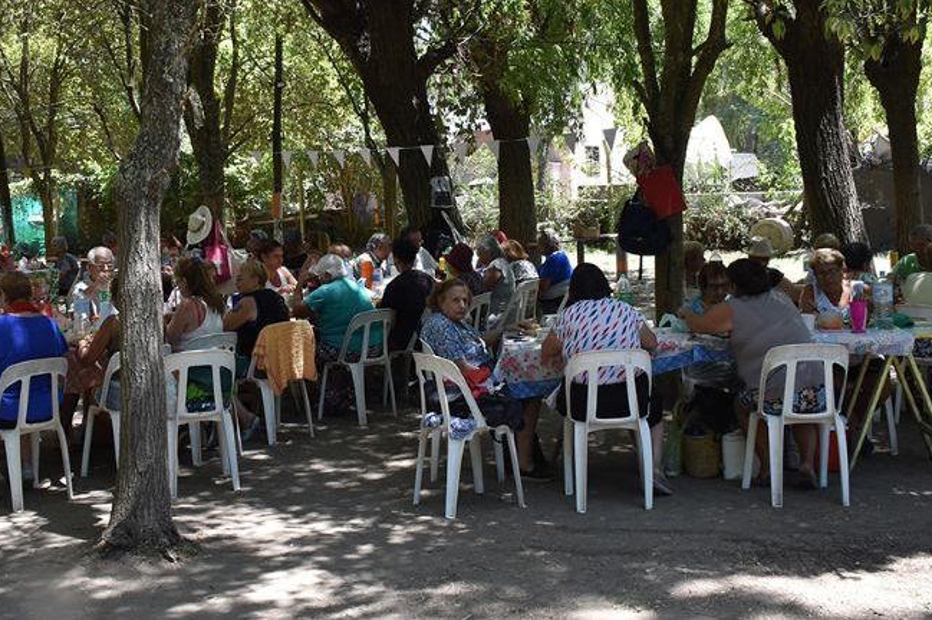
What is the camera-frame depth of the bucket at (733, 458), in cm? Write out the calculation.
Edges: (733, 431), (733, 480)
Actual size across the view ≈ 29.1 cm
Size in pixels = 480 - 431 = 49 px
Focal length ≈ 1280 px
Depth = focal length × actual size / size in pixels = 1280 × 29.1 / 49 = 760.2 cm
